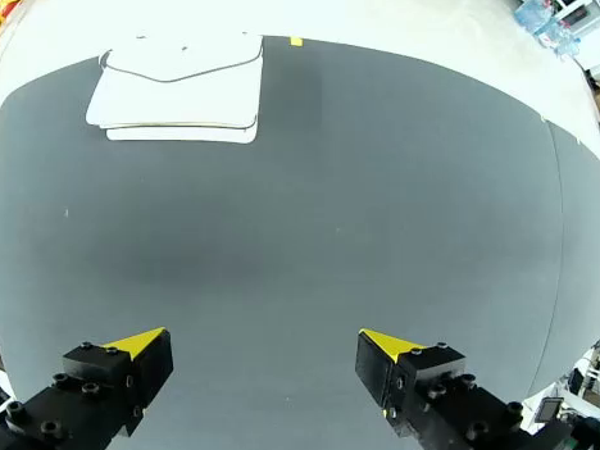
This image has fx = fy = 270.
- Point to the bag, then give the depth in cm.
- column 178, row 91, 23.9 centimetres
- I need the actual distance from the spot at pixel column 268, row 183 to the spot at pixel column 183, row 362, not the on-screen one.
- roughly 25.5 centimetres
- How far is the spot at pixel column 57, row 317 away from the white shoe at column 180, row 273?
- not in frame
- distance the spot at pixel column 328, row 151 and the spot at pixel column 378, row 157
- roughly 6.8 centimetres
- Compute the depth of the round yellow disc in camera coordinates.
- not in view
